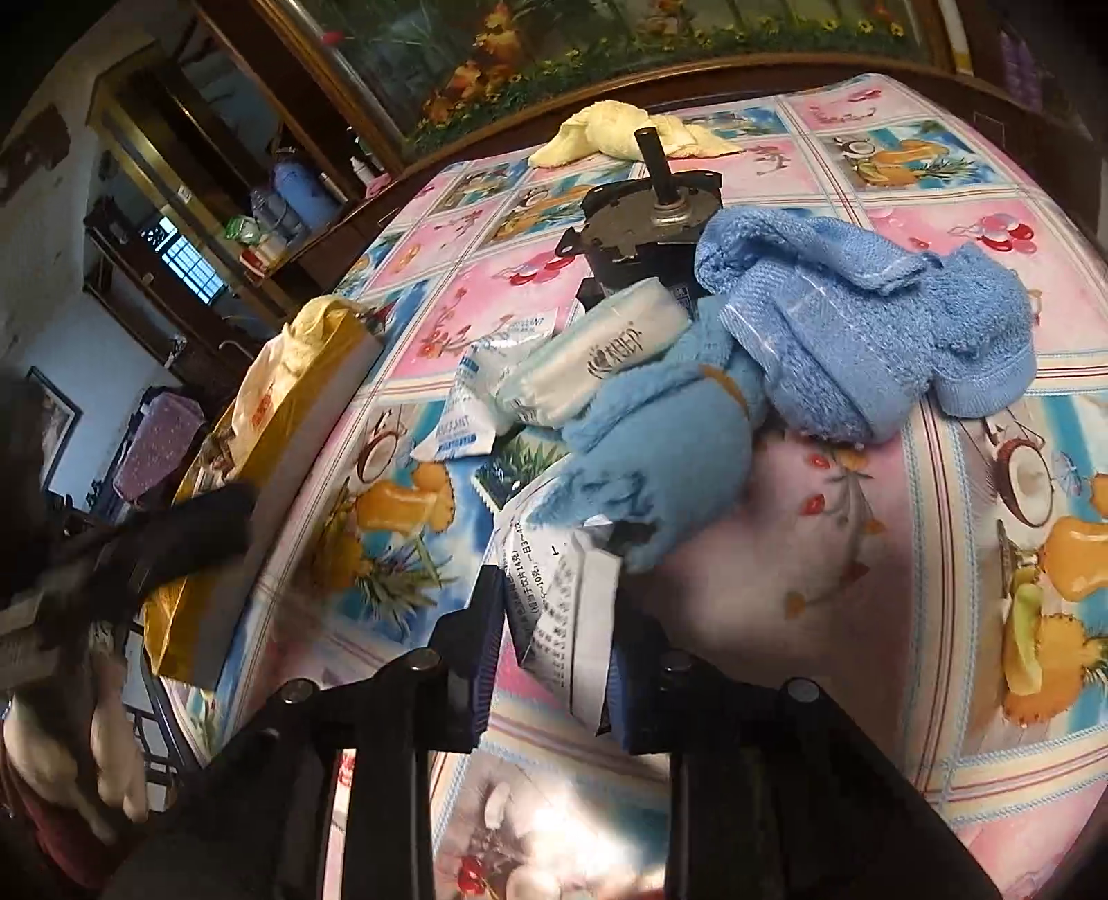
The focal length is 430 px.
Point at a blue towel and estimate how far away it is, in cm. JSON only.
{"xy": [663, 445], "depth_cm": 9.1}
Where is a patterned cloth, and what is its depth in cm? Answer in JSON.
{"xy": [856, 570], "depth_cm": 9.7}
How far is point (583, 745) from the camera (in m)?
0.105
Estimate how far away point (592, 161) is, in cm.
34.9
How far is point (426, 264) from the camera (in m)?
0.361
